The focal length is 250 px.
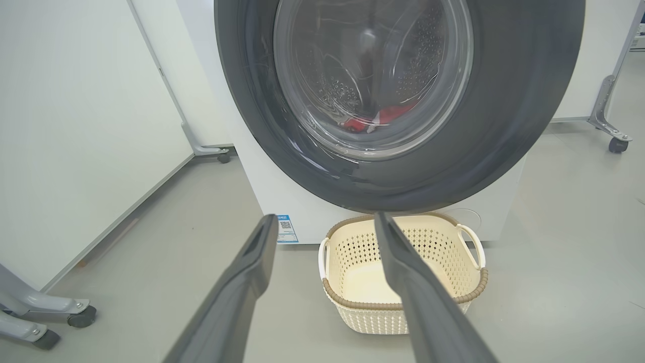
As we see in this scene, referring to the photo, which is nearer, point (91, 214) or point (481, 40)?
point (481, 40)

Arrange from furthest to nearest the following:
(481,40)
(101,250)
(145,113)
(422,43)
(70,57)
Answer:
(145,113) → (101,250) → (70,57) → (422,43) → (481,40)

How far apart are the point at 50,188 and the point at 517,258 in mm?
1271

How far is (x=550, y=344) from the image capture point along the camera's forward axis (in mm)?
420

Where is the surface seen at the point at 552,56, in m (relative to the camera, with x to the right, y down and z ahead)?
(0.303, -0.183, 0.306)

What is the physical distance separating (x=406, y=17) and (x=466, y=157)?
0.25 m

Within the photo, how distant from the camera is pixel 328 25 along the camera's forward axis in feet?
1.39

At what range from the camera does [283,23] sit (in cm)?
40.5

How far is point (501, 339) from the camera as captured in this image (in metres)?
0.44

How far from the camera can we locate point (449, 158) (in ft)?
1.40

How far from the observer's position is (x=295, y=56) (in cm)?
44.2

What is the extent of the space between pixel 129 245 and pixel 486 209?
3.624ft

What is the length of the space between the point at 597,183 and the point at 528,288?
0.51 m

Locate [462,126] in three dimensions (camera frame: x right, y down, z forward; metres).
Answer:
(0.230, -0.111, 0.400)

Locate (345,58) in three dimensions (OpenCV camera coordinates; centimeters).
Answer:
(4.4, -25.8, 46.3)

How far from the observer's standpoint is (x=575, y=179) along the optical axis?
2.439ft

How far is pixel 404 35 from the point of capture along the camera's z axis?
1.341 ft

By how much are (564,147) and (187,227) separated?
143.1 cm

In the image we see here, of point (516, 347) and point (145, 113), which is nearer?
point (516, 347)

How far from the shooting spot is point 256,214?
88.2cm

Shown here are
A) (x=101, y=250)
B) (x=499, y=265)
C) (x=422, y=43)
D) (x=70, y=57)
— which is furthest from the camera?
(x=101, y=250)

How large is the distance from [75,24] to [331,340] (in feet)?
3.91

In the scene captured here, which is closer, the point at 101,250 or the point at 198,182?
the point at 101,250
